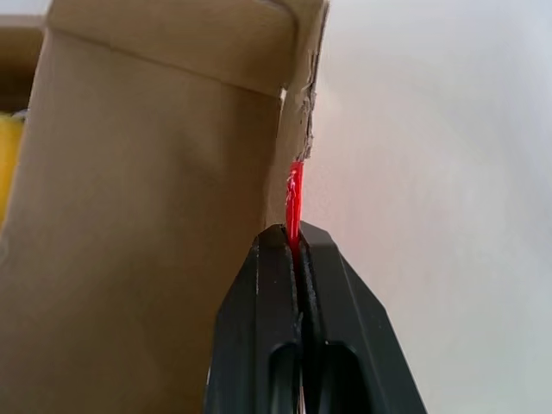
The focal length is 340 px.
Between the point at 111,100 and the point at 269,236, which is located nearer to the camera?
the point at 269,236

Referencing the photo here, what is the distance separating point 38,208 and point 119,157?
32 millimetres

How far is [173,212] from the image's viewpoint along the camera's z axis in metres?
0.129

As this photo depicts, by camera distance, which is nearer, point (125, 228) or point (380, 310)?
point (380, 310)

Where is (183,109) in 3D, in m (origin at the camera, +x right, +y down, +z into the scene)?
(-0.035, -0.039, 0.136)

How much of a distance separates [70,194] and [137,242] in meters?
0.028

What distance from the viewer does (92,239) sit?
11.7 cm

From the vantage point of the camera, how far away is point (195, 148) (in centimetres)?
13.6

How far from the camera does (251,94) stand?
0.144 metres

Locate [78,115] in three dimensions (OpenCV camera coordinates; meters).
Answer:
(-0.070, -0.033, 0.124)

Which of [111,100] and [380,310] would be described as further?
[111,100]

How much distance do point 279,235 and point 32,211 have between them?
0.292ft

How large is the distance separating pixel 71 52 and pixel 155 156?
4.8cm

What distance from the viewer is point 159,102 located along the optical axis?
0.134 metres

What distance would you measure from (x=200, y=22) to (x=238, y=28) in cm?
1.4

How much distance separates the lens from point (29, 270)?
0.111 meters

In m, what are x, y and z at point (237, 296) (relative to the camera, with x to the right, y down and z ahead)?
(-0.006, 0.017, 0.063)

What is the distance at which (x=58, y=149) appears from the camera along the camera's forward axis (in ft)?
0.387

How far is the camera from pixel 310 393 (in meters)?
0.060

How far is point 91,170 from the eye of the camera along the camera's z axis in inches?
4.78
